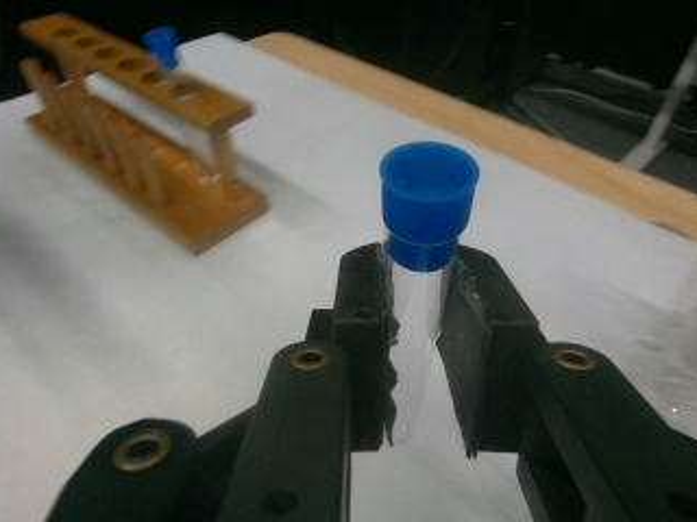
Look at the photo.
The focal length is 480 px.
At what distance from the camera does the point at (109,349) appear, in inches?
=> 10.6 in
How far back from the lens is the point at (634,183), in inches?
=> 16.3 in
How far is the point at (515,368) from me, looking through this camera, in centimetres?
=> 7.4 cm
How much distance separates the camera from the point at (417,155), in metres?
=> 0.070 m
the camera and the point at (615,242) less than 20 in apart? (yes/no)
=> yes
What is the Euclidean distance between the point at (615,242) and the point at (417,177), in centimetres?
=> 31.9 cm
